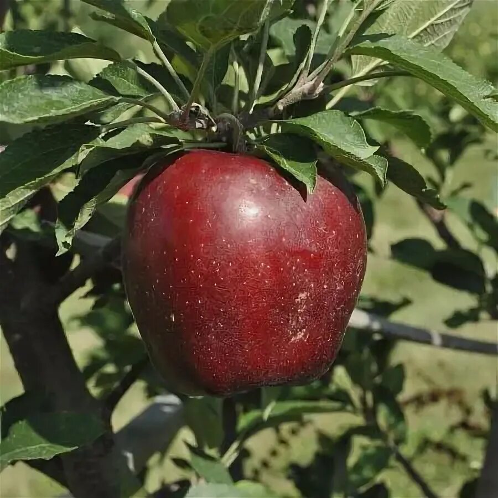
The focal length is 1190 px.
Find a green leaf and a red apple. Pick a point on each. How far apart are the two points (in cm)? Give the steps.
Green leaf: pixel (109, 175), depth ≈ 38.8 cm
Red apple: pixel (240, 271), depth ≈ 37.0 cm
Gap across the image ≈ 5.3 cm
Depth gap = 38.8 − 37.0 = 1.8 cm
Straight-line distance = √(gap across the image² + depth gap²) = √(5.3² + 1.8²) = 5.6 cm
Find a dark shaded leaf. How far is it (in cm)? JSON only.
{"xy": [293, 156], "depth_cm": 37.1}
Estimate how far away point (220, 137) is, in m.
0.395
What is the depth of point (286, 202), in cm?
37.2
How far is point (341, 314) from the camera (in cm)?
39.3
